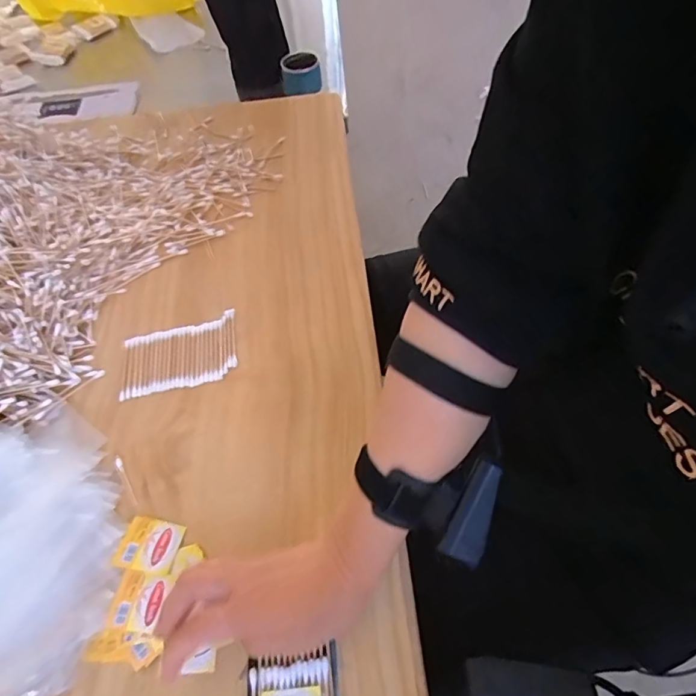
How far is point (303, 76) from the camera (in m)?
0.800
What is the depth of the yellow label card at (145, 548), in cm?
37.9
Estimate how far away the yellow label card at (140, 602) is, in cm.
35.5
